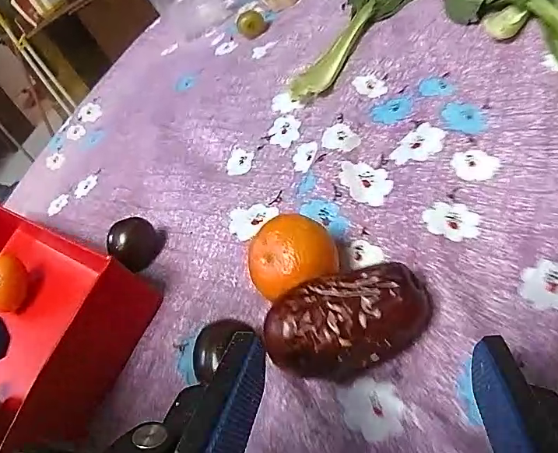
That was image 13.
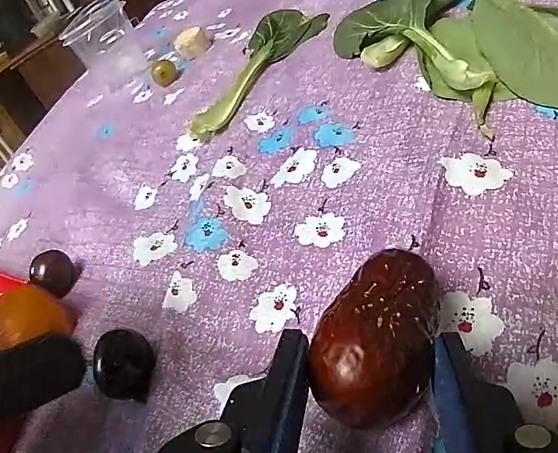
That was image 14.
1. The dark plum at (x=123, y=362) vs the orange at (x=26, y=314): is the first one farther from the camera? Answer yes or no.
Yes.
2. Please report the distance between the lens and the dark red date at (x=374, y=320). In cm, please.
11.0
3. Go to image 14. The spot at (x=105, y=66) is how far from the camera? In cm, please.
45.3
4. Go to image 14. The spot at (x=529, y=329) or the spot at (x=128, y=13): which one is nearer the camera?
spot at (x=529, y=329)
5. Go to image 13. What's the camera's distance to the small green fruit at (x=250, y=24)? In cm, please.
36.0
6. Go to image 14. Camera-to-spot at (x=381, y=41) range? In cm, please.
27.6
